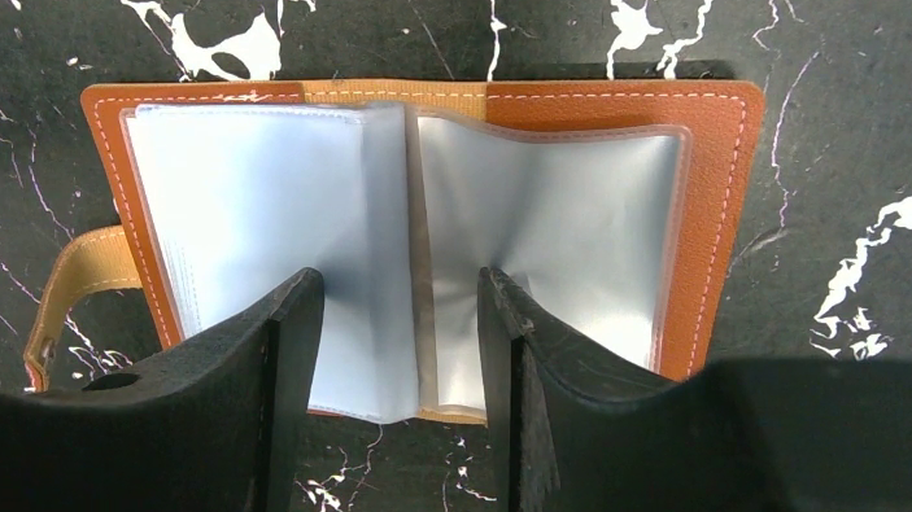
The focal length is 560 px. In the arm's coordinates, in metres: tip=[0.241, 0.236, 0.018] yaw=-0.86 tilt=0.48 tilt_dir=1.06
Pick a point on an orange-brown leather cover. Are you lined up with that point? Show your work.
Orange-brown leather cover: pixel (714, 108)
Spot straight below the gripper: (396, 281)
Gap right in the picture ≈ 0.071 m
Gap up in the picture ≈ 0.049 m
Picture right, in the arm's axes = (cos(yaw), sin(yaw)) = (cos(-0.86), sin(-0.86)) = (0.652, -0.758)
Picture up, in the arm's axes = (-sin(yaw), cos(yaw)) = (0.758, 0.652)
Move = gap right * picture right + gap up * picture up = 0.071 * (0.652, -0.758) + 0.049 * (0.758, 0.652) = (0.083, -0.022) m
Goal = tip + move = (0.241, 0.236) + (0.083, -0.022) = (0.324, 0.214) m
Length of the move = sqrt(0.083^2 + (-0.022)^2) = 0.086 m
Lined up (within 0.02 m)? 0.086 >= 0.02, so no
